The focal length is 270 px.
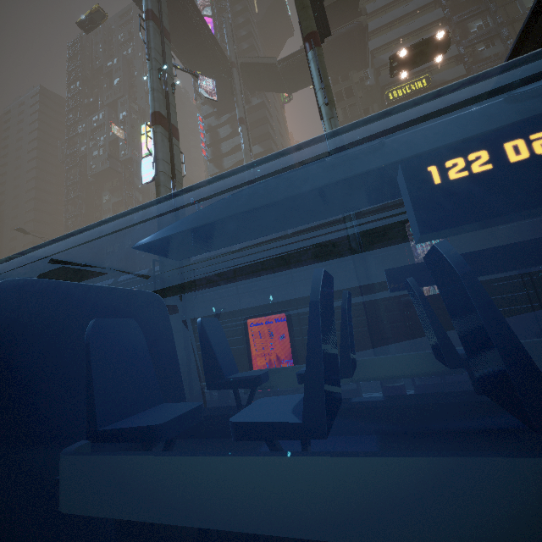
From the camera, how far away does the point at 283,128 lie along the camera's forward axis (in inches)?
2207

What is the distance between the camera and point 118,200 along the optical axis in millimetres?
57812

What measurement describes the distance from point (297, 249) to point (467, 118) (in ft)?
81.4

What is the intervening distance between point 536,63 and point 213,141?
45.5 metres

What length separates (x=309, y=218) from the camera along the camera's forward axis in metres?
2.39

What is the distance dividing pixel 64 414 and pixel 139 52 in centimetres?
8505

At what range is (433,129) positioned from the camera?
170 cm

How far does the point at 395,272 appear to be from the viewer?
9.43ft

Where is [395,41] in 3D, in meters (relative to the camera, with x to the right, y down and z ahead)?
(16.67, -30.77, 36.41)

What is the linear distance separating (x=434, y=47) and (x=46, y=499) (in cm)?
3015

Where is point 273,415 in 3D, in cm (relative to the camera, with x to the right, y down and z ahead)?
(1, 70, 132)

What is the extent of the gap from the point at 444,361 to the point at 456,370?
689 mm

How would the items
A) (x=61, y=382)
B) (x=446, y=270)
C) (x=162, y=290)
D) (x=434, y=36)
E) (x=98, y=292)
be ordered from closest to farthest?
(x=446, y=270) → (x=61, y=382) → (x=98, y=292) → (x=162, y=290) → (x=434, y=36)

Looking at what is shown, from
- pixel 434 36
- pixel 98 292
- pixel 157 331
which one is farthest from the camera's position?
pixel 434 36

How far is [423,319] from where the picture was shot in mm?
2309

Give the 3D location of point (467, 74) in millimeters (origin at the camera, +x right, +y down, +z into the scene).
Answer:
(23954, -23851, 32969)

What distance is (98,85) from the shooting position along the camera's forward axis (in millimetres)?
66812

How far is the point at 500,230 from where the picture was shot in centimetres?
2067

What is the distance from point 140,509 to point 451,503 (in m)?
1.12

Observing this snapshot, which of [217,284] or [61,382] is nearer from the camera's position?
[61,382]

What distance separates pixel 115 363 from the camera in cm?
183

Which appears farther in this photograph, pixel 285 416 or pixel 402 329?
pixel 402 329

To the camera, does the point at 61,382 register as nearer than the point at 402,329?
Yes
